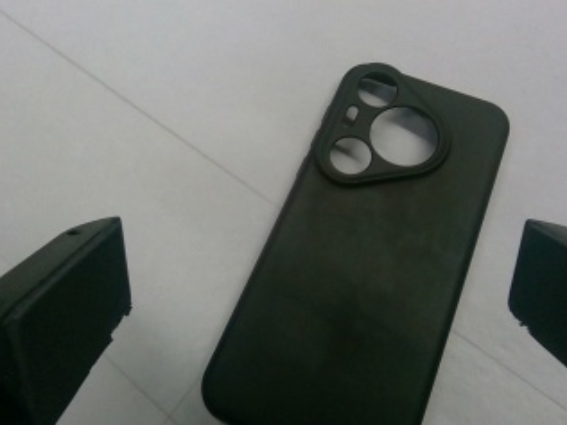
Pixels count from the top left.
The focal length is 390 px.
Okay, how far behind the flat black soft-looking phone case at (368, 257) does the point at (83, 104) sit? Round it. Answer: The additional distance from the camera to the point at (83, 104), beyond the flat black soft-looking phone case at (368, 257), is 4 centimetres.
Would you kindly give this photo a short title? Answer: Black phone case on pale surface
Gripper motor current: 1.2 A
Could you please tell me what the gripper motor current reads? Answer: The gripper motor current reads 1.2 A.
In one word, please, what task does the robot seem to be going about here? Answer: Grasping
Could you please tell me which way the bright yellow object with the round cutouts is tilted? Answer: It's actually black, tilted right.
